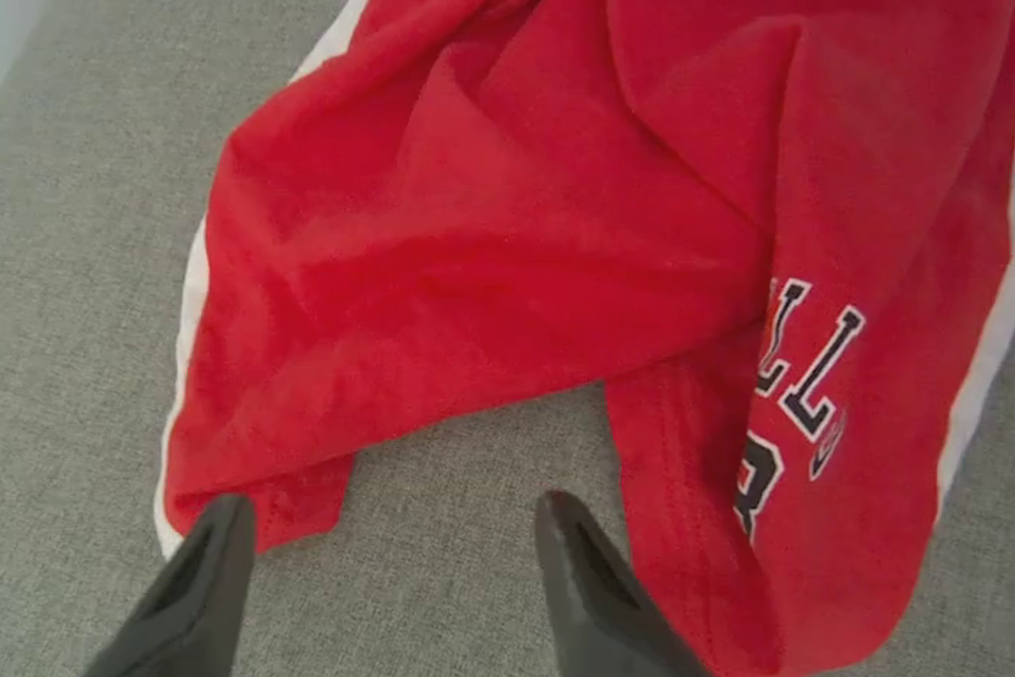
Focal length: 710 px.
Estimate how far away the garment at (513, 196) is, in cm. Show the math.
Real span ≈ 21.3 cm
Edges: (241, 124), (1012, 329)
Span in the image = √((1012 - 241)² + (329 - 124)²) = 798 px
Distance from the camera = focal length × real span / span in the image = 710 × 21.3 / 798 = 19.0 cm
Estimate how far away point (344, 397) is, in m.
0.184
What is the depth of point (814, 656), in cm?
15.2
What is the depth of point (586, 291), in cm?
17.5
